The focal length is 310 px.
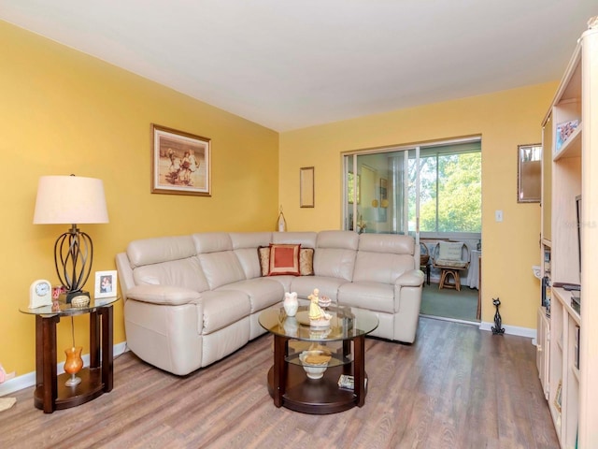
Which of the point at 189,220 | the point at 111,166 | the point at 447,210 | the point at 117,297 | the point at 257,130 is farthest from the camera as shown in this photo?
the point at 447,210

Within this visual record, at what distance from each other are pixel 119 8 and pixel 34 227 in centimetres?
158

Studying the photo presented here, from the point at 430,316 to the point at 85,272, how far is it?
3.58 meters

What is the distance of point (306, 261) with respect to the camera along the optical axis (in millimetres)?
3793

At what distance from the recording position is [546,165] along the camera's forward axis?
214 cm

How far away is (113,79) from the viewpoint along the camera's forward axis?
2.63m

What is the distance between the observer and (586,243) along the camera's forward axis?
1.17 m

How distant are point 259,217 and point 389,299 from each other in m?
2.24

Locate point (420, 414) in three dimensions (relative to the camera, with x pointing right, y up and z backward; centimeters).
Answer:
(71, -112, -182)

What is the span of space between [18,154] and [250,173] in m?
2.48

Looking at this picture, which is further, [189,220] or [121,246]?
[189,220]

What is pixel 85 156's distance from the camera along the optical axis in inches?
97.3

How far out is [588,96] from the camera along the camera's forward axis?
3.82ft

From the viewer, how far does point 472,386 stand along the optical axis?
6.97ft

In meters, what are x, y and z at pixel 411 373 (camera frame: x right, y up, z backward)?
(0.85, -1.12, -2.32)

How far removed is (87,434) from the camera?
64.8 inches

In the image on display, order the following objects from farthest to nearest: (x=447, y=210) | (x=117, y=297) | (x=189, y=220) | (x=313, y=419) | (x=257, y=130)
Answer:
(x=447, y=210) > (x=257, y=130) > (x=189, y=220) > (x=117, y=297) > (x=313, y=419)

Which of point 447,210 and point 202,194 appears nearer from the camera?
point 202,194

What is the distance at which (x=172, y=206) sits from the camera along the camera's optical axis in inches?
125

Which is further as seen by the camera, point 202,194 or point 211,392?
point 202,194

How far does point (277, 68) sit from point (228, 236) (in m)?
1.86

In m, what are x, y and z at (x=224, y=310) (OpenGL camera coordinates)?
(-0.60, -0.69, -2.48)

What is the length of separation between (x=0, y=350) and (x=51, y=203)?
108cm
